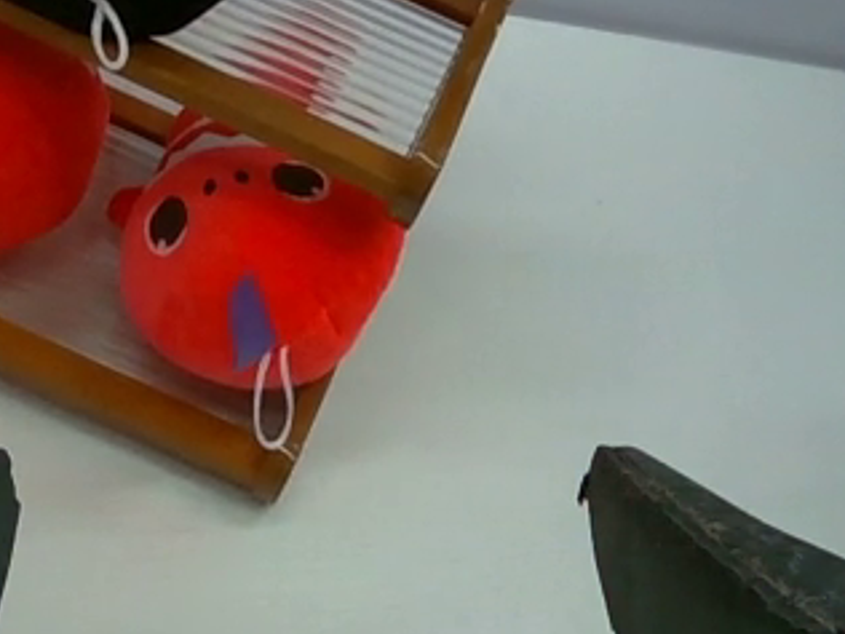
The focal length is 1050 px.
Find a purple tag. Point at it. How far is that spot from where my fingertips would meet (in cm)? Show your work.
Where the fingertips would meet: at (300, 463), depth ≈ 14.9 cm
Purple tag: at (247, 314), depth ≈ 38.4 cm
Ahead = object depth - fingertip depth = 38.4 - 14.9 = 23.5 cm
Right of the fingertips ≈ -2.9 cm
Down from the fingertips ≈ -2.9 cm
Total distance = √(ahead² + right² + down²) = √(23.5² + (-2.9)² + (-2.9)²) = 23.9 cm
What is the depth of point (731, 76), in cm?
81.7
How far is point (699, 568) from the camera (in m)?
0.105
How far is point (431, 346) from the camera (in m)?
0.534
